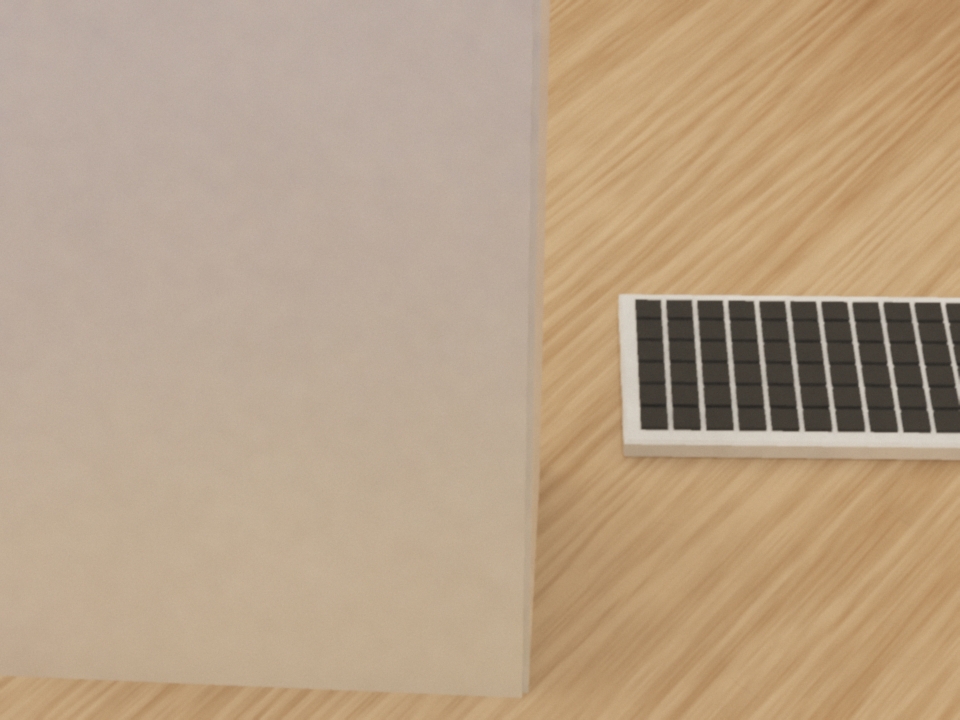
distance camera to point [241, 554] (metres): 1.190
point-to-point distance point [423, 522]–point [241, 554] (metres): 0.096
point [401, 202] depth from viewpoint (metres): 1.028
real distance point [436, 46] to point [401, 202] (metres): 0.084
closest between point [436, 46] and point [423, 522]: point [436, 46]
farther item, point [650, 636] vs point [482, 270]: point [650, 636]
